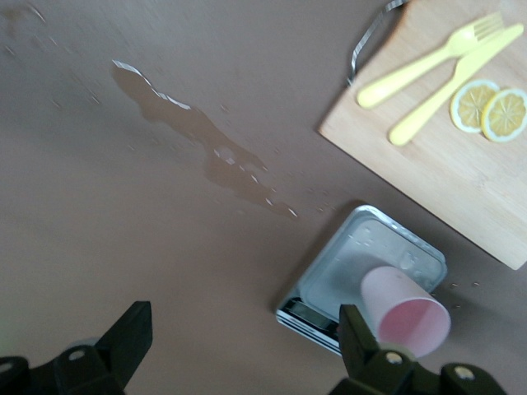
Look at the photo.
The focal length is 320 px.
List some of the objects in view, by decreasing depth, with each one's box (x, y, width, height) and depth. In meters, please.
wooden cutting board: [320, 0, 207, 269]; 0.389 m
silver kitchen scale: [276, 205, 171, 150]; 0.384 m
lemon slice: [482, 89, 45, 53]; 0.360 m
lemon slice: [450, 80, 50, 53]; 0.357 m
yellow knife: [389, 23, 135, 123]; 0.343 m
yellow fork: [357, 12, 146, 97]; 0.336 m
pink plastic cup: [361, 267, 89, 90]; 0.332 m

